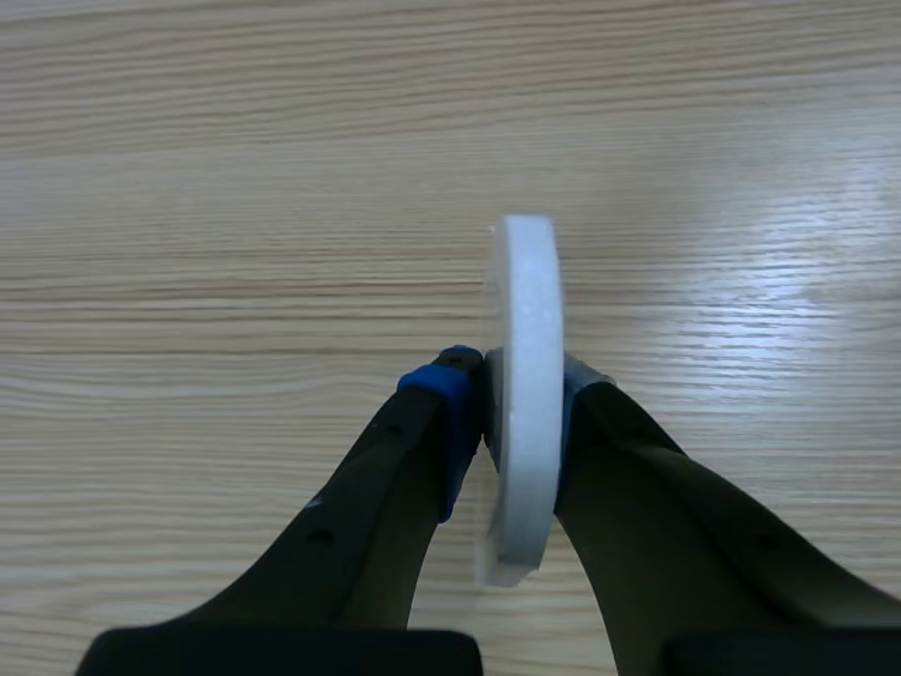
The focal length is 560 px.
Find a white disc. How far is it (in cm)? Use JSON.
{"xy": [527, 266], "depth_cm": 11.9}
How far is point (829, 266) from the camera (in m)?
0.176
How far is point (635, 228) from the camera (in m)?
0.191
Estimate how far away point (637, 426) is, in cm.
11.7
